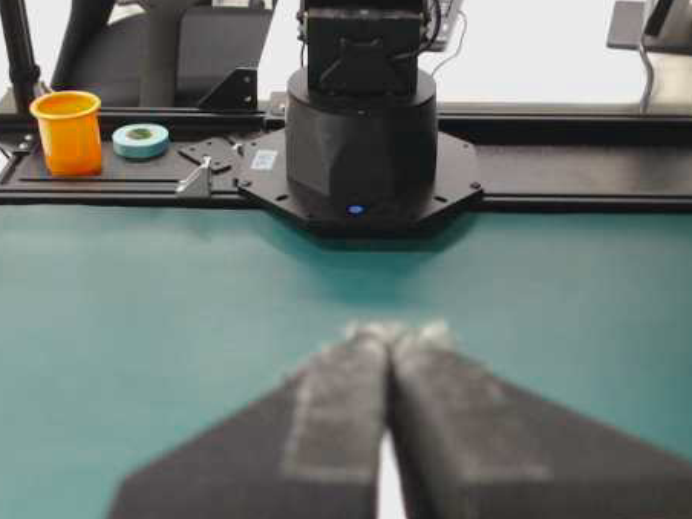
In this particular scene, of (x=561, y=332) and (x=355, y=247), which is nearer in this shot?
(x=561, y=332)

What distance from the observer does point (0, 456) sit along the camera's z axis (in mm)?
546

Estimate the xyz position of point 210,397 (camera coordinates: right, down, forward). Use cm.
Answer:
(-8.3, 8.4, 59.4)

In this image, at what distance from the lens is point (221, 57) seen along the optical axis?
174.7 cm

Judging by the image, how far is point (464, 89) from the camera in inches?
42.99

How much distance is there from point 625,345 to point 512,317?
76 mm

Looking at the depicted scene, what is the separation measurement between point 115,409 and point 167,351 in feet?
0.207

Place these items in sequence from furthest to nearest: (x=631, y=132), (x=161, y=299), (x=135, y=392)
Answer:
(x=631, y=132) → (x=161, y=299) → (x=135, y=392)

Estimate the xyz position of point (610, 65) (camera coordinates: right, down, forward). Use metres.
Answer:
(0.308, -0.226, 1.167)

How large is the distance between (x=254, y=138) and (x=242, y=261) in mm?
214

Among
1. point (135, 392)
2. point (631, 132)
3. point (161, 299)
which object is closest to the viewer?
point (135, 392)

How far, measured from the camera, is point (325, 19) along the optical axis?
2.329 ft

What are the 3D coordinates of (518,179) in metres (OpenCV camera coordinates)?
(0.145, -0.067, 0.837)

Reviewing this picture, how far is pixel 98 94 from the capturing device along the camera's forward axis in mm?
1594

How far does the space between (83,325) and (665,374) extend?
379 millimetres

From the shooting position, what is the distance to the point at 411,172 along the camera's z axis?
760 millimetres

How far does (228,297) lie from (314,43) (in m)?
0.198

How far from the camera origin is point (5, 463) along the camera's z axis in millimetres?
542

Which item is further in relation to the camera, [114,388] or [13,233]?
[13,233]

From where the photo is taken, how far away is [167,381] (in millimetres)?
606

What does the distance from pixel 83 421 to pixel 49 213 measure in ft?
0.857

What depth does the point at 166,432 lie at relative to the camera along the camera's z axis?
0.567 meters
